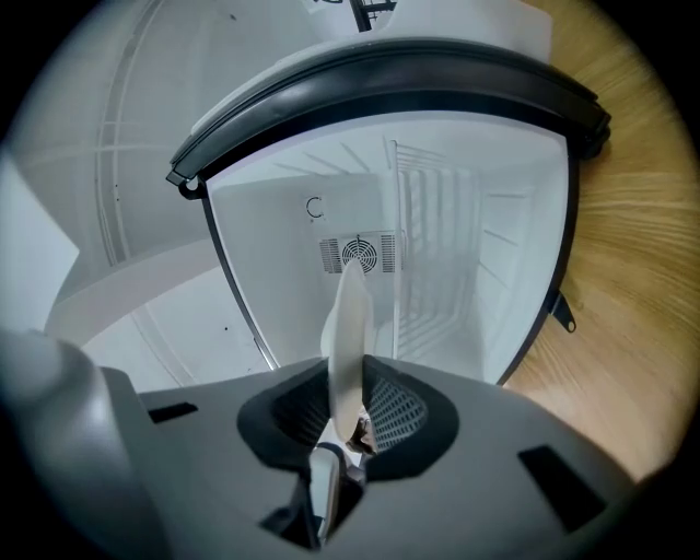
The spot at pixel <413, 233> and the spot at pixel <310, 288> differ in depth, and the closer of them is the spot at pixel <413, 233>.
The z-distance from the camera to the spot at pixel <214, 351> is 1972 millimeters.
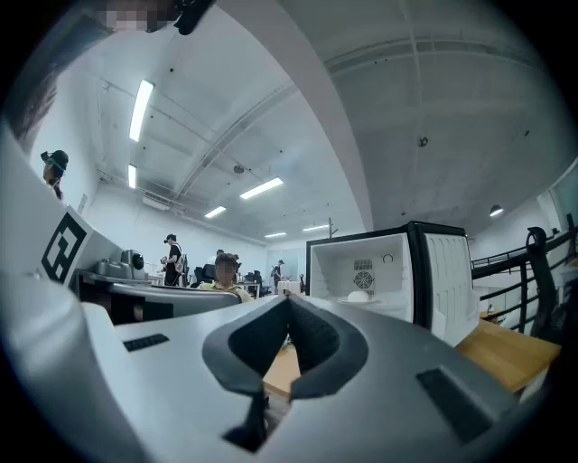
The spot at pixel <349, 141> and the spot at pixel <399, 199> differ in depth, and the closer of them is the spot at pixel <349, 141>.
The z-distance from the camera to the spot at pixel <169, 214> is 3953 millimeters.
